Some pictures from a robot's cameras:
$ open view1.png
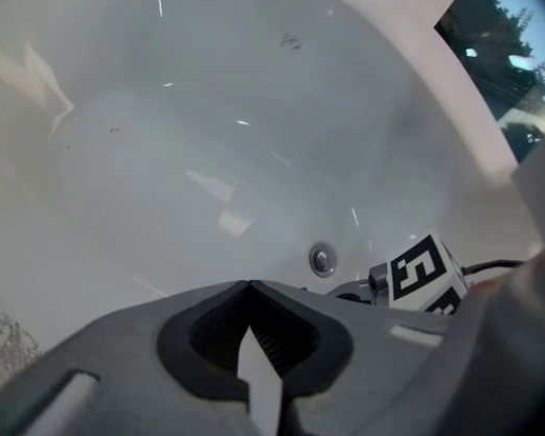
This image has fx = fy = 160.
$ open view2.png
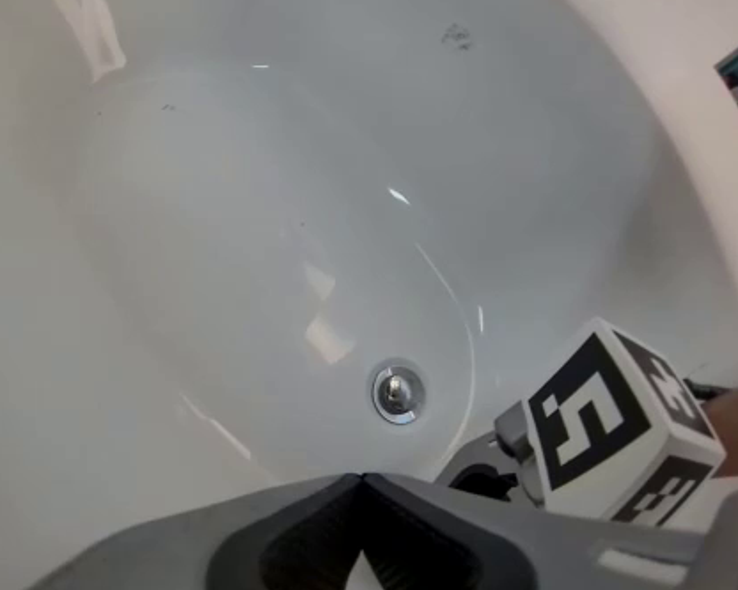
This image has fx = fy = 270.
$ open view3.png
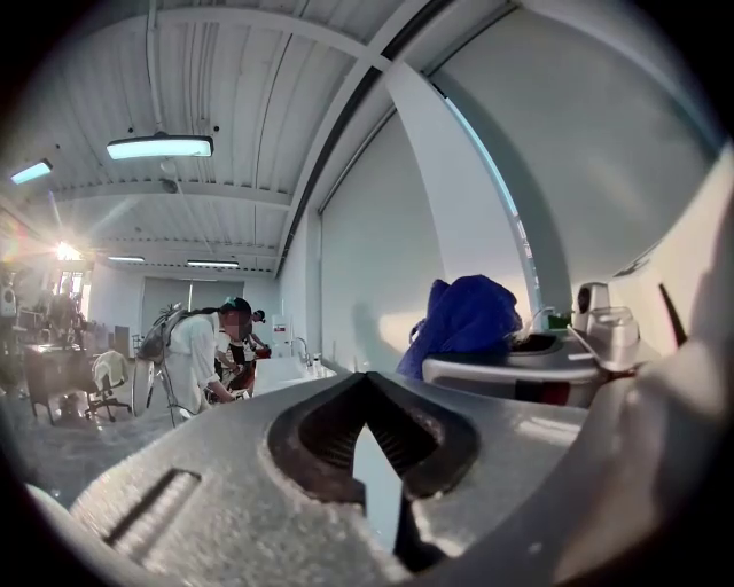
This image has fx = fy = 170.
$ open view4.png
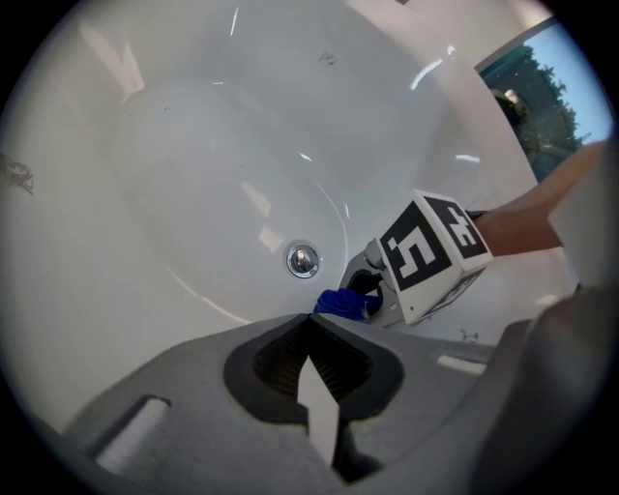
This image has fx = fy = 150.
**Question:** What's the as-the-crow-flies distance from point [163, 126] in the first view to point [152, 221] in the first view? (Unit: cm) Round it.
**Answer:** 21

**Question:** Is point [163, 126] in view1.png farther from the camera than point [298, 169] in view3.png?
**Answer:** no

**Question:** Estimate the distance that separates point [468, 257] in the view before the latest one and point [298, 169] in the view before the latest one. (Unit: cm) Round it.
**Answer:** 211

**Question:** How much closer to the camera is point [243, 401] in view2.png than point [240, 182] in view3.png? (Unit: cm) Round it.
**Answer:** 146

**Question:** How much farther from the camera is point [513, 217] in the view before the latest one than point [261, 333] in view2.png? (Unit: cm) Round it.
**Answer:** 24

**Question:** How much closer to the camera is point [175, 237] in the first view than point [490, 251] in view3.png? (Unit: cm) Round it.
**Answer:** 19

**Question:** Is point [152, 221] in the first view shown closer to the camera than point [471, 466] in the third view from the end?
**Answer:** no

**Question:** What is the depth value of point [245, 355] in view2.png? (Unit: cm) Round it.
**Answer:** 27

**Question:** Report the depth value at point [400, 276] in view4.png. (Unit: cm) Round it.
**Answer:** 11

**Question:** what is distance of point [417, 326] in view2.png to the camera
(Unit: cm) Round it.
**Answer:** 33

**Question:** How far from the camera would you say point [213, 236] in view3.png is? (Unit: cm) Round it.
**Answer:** 255

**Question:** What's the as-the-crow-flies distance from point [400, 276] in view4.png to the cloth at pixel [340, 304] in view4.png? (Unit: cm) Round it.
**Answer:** 9

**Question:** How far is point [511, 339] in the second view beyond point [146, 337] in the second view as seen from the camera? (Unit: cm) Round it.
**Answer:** 8

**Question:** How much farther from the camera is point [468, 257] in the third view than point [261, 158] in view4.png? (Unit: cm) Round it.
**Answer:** 25

